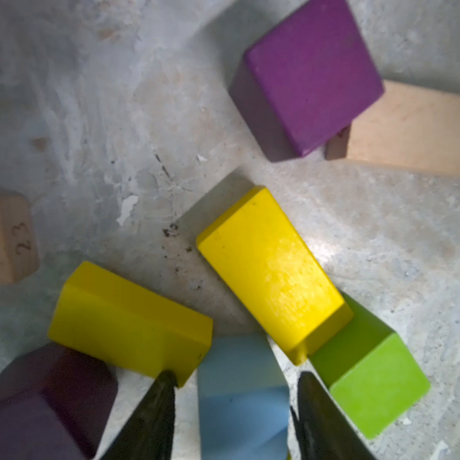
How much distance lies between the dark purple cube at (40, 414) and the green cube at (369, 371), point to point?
10.2 centimetres.
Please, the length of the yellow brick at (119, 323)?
5.1 centimetres.
